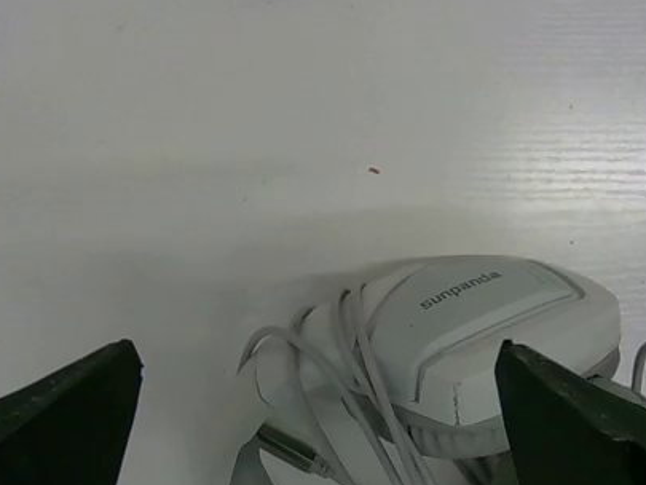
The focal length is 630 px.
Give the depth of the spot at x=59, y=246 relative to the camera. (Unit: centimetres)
33.3 cm
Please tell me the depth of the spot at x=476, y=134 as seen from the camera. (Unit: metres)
0.295 m
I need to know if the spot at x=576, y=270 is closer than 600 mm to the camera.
yes
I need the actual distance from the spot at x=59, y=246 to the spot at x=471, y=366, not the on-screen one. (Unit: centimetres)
22.8 cm
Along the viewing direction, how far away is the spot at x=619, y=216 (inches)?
11.3 in
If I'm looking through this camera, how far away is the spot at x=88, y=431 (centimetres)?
11.9 cm
